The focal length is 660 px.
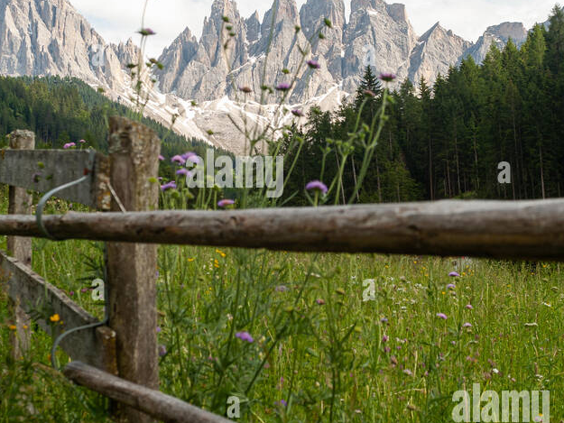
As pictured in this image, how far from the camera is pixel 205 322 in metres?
2.65

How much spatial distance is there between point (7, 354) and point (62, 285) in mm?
1423

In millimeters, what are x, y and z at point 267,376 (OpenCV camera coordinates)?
(-72, 779, 3086)

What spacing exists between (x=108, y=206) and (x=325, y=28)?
142cm

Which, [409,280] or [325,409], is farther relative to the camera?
[409,280]

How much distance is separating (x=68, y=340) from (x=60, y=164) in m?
0.79

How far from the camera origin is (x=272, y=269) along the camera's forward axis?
102 inches

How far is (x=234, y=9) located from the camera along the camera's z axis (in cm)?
359

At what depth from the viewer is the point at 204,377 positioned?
8.46ft

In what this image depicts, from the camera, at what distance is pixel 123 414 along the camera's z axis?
239 centimetres

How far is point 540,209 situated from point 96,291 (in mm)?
2153

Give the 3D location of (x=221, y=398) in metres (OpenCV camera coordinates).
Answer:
(-0.23, 0.69, 2.42)

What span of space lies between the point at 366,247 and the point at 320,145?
177 cm

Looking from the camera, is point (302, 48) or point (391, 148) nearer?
point (302, 48)

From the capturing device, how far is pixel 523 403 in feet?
13.6

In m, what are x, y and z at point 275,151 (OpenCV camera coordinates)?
(-0.03, -0.27, 2.90)

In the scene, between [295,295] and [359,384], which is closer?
[295,295]

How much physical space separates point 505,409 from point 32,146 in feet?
11.5

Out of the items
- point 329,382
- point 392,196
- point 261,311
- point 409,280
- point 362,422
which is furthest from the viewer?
point 392,196

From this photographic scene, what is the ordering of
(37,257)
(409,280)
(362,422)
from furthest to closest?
(409,280) > (37,257) > (362,422)

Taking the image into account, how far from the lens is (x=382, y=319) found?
394cm

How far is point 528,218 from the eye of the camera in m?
1.19

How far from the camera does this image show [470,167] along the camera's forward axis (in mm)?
73685
